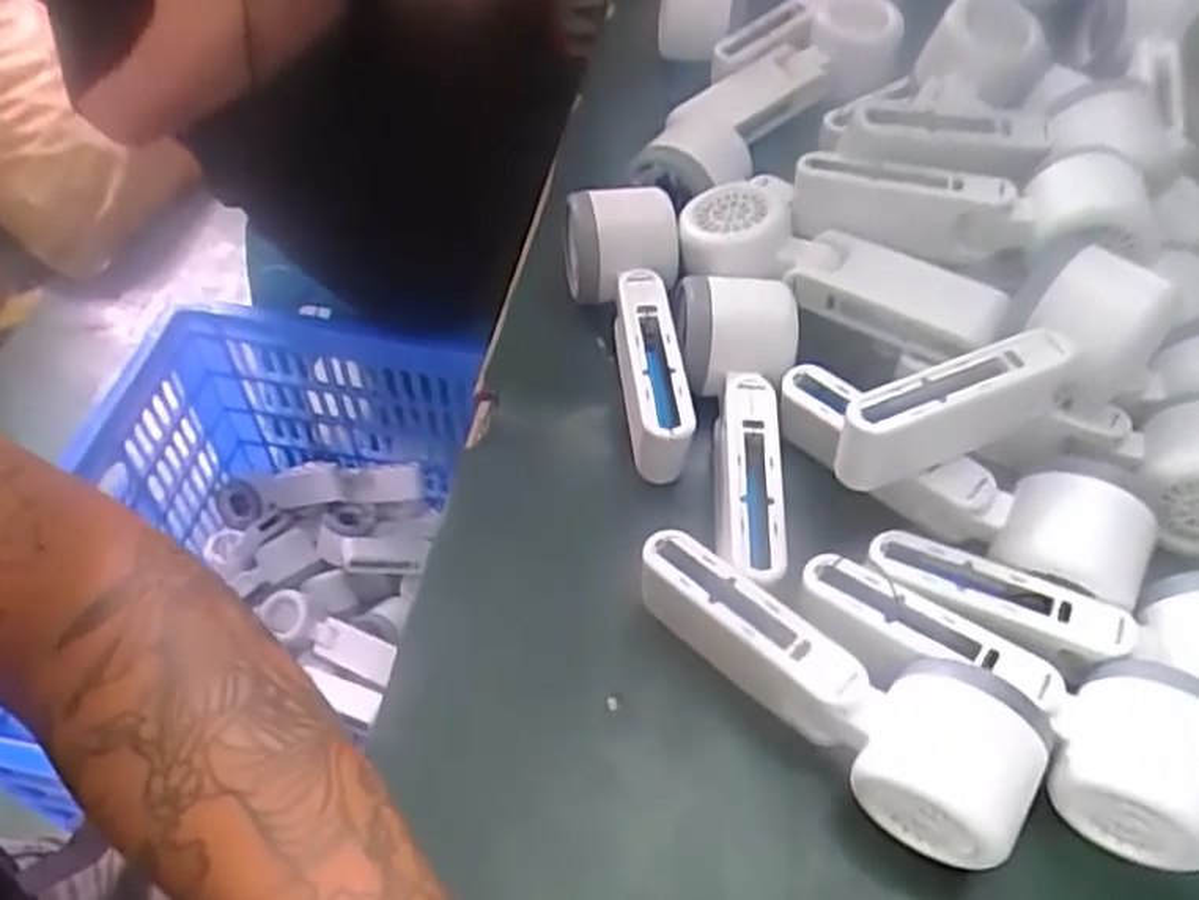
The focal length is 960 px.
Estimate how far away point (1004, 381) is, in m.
0.38
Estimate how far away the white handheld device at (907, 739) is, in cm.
37.2
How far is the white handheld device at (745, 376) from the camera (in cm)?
44.3
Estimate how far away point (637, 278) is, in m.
0.44
